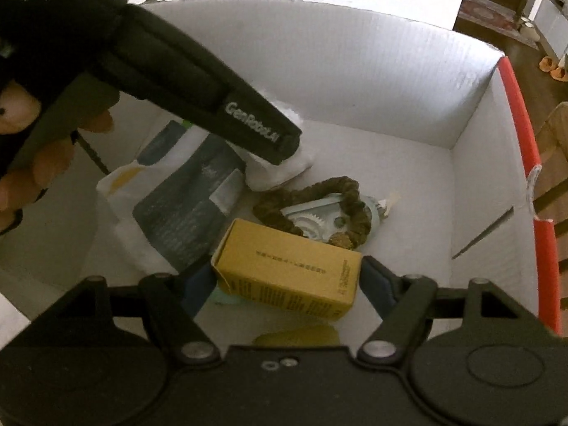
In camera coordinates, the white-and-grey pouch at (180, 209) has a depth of 17.6 cm.
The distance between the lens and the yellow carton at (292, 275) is 12.5 cm.
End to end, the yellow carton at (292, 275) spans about 6.3 cm.
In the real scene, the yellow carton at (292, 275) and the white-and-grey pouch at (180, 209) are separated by 8.7 cm, point to point.
